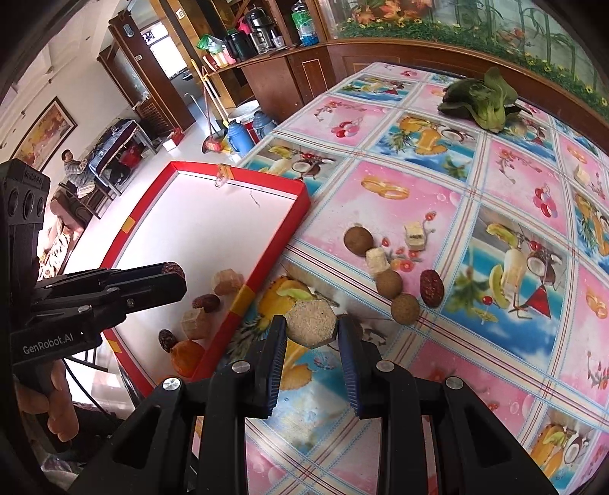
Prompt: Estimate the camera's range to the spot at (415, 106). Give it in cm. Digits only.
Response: 29.5

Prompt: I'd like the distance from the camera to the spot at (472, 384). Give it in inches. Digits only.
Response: 4.9

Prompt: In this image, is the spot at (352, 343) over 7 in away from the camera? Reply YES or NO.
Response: NO

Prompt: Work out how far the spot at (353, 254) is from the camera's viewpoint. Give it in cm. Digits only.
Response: 20.3

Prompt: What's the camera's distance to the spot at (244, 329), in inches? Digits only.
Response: 7.7

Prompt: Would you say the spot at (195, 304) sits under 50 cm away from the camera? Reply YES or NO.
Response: YES

